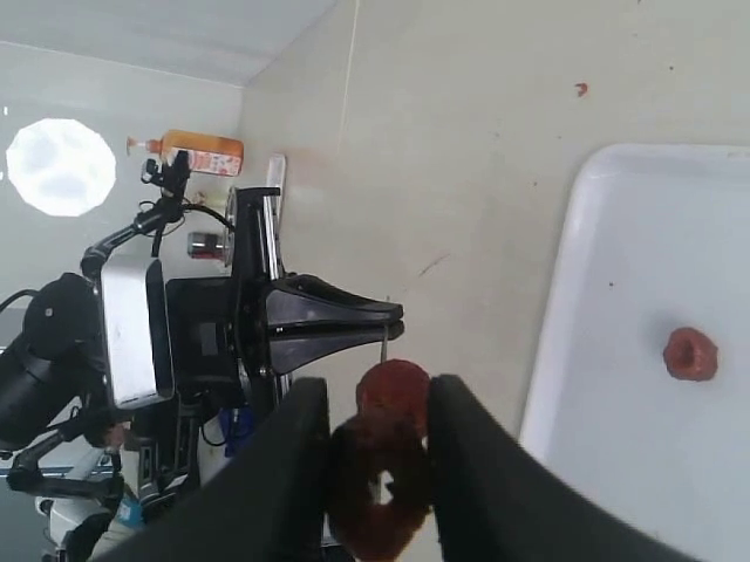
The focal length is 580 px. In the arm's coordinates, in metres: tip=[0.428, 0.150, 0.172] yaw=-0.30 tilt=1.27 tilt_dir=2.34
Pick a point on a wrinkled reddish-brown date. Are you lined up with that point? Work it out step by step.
Wrinkled reddish-brown date: pixel (375, 493)
Going straight down, the gripper lands at: (380, 420)
Gap right in the picture ≈ 0.009 m
Gap up in the picture ≈ -0.012 m
Picture right, in the arm's axes = (cos(yaw), sin(yaw)) = (cos(-0.30), sin(-0.30)) = (0.955, -0.296)
Picture up, in the arm's axes = (-sin(yaw), cos(yaw)) = (0.296, 0.955)
Move = gap right × picture right + gap up × picture up = 0.009 × (0.955, -0.296) + (-0.012) × (0.296, 0.955) = (0.005, -0.014) m
Goal = tip + move = (0.428, 0.150) + (0.005, -0.014) = (0.433, 0.136) m
Distance to move = √(0.005² + (-0.014)²) = 0.015 m
Lined up (within 0.02 m)? 0.015 < 0.02, so yes
